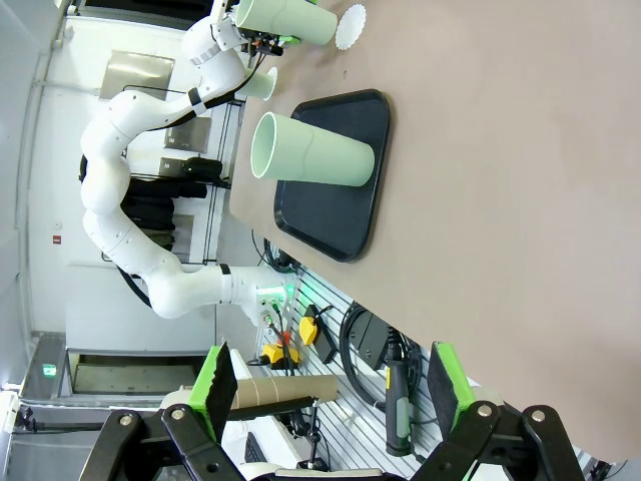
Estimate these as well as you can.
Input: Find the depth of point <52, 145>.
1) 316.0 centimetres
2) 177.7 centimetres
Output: 1
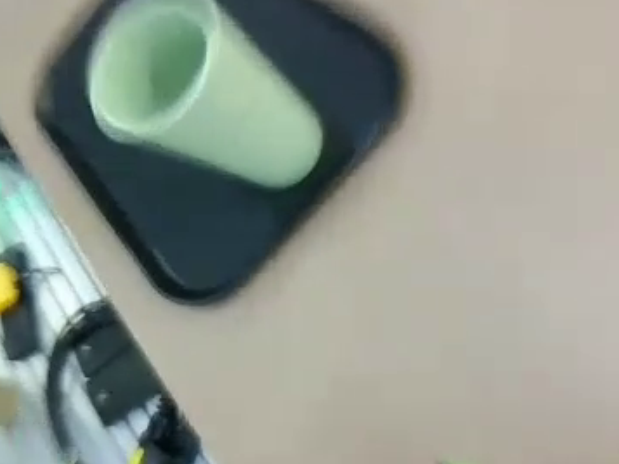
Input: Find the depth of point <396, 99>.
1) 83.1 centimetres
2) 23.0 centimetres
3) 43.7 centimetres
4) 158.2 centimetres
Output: 3
